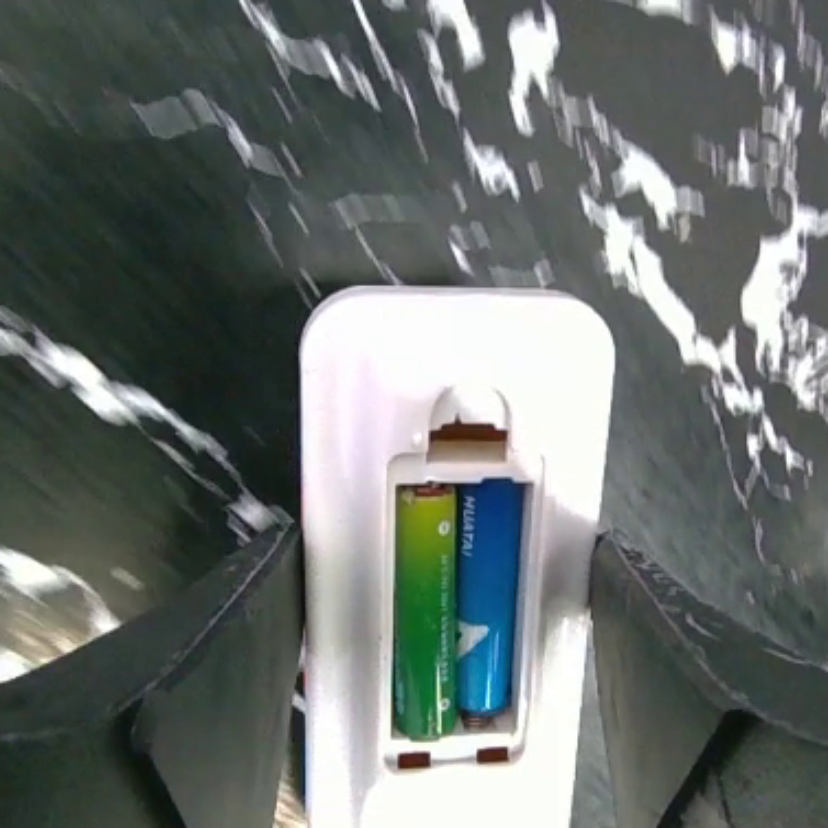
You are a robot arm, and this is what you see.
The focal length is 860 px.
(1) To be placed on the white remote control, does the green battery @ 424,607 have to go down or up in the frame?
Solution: up
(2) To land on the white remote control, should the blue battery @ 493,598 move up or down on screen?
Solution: up
